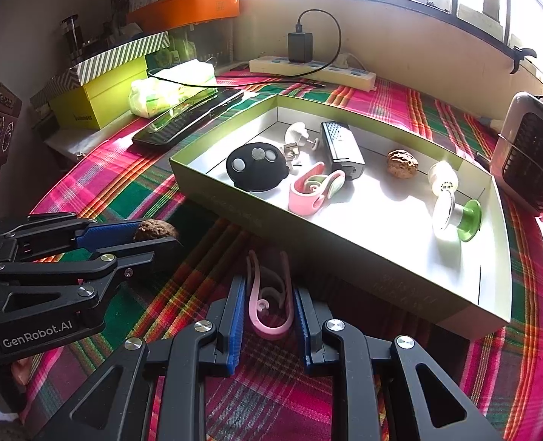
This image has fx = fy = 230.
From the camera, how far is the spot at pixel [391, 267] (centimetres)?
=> I'd say 9.6 centimetres.
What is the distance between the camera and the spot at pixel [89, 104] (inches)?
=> Close to 10.5 inches.
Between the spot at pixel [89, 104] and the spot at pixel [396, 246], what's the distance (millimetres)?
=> Estimated: 467 millimetres.
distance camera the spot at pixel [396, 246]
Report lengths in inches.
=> Maybe 5.6 inches.
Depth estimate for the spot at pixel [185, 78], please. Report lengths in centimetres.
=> That's 29.8 centimetres.
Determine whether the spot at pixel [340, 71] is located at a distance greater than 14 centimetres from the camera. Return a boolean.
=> true
